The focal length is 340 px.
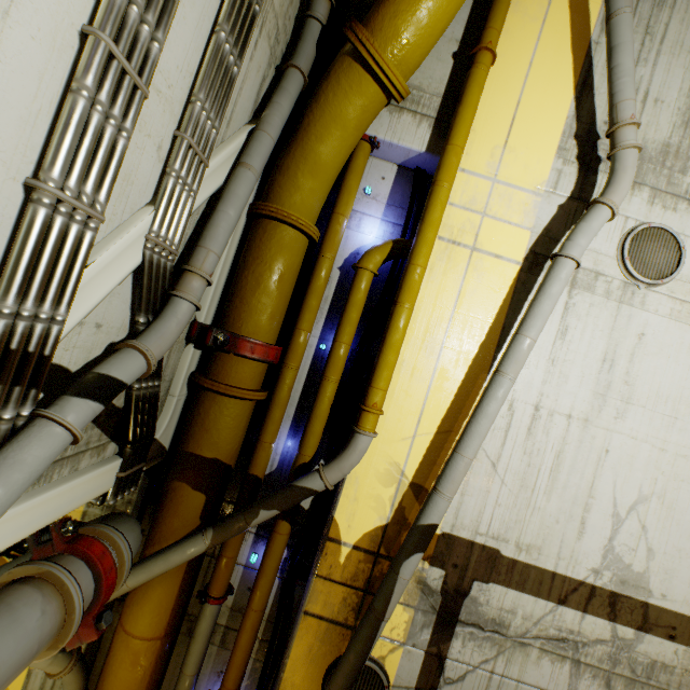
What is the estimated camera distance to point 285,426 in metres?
4.79

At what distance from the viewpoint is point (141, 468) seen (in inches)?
145

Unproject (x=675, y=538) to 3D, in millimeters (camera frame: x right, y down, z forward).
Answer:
(4138, 2423, 4320)

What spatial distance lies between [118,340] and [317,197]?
110 inches

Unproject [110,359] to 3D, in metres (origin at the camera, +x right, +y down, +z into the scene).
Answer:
(-1.70, 0.11, 2.50)

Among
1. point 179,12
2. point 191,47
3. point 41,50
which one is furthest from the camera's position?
point 191,47

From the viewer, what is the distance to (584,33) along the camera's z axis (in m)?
4.55

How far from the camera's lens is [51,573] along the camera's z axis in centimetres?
235

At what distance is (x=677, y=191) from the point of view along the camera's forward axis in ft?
14.7

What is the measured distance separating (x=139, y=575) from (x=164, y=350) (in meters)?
2.83

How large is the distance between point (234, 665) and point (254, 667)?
0.58 metres

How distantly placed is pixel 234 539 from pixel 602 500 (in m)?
4.64

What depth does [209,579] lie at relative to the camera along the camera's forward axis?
471 centimetres

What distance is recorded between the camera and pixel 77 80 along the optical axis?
1.77m

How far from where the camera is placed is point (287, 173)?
417cm

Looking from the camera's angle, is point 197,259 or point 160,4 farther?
point 197,259

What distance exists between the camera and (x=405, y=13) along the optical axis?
3.50m

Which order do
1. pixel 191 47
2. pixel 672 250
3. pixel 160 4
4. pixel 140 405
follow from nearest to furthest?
pixel 160 4, pixel 191 47, pixel 140 405, pixel 672 250

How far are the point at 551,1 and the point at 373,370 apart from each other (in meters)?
5.43

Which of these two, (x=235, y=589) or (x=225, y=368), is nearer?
(x=225, y=368)

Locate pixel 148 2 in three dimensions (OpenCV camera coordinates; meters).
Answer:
(-1.15, -1.99, 2.01)

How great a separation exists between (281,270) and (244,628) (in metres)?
4.48
